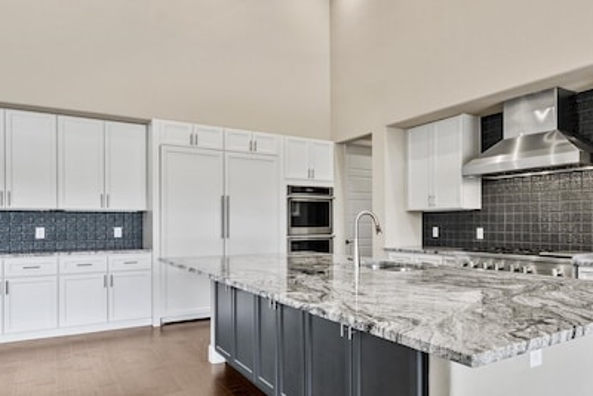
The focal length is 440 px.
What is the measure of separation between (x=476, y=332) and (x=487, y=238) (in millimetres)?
3869

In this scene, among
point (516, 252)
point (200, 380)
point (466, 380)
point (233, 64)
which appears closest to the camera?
point (466, 380)

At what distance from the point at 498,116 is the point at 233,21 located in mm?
3554

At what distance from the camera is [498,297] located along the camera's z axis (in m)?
1.69

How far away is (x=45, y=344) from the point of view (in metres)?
4.36

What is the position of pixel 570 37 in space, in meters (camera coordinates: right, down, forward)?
(2.13, -1.24, 3.27)

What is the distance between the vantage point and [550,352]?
1593 mm

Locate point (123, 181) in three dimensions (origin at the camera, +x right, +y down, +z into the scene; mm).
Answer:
(-1930, -174, 5247)

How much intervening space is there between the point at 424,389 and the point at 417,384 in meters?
0.03

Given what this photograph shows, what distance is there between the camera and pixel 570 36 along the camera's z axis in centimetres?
327

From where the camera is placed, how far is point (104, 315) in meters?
4.88

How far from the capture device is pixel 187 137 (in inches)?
211

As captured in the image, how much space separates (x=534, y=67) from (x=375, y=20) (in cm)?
255

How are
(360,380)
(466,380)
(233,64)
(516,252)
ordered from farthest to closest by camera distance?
(233,64) > (516,252) > (360,380) > (466,380)

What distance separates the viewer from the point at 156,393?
3.01 metres

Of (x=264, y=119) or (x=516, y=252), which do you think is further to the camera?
(x=264, y=119)

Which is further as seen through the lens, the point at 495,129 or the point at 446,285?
the point at 495,129

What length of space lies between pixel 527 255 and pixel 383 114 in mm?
2538

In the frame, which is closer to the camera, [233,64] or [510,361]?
[510,361]

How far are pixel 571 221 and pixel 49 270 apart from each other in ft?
16.7

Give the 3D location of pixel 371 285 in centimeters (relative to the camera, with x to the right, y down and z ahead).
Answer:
(36, 42, 205)

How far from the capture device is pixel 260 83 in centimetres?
607

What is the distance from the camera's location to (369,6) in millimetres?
5732
